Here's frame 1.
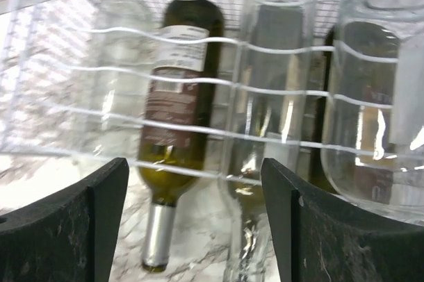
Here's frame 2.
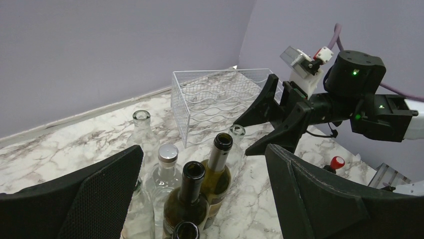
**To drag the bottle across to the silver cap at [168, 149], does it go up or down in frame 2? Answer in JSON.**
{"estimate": "up"}

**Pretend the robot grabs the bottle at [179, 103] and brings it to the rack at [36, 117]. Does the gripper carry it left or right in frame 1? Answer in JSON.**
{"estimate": "left"}

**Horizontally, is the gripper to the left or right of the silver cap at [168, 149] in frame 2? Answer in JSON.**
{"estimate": "right"}

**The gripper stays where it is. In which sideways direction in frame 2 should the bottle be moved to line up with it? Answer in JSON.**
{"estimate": "right"}

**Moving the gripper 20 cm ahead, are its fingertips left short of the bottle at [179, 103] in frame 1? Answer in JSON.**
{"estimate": false}

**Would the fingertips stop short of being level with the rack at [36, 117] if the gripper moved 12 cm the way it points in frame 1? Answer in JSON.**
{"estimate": true}

